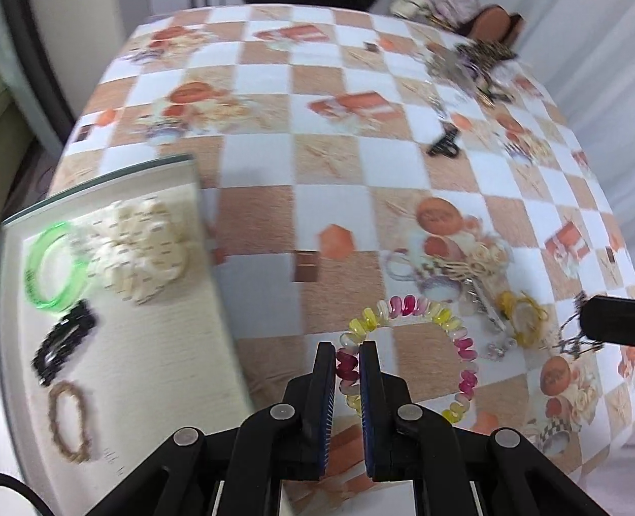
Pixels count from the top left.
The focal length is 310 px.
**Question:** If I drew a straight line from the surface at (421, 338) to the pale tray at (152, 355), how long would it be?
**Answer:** 20.4 centimeters

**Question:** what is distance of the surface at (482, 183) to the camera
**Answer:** 30.5 centimeters

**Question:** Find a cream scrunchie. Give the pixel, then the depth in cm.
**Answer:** (141, 248), 19.1 centimeters

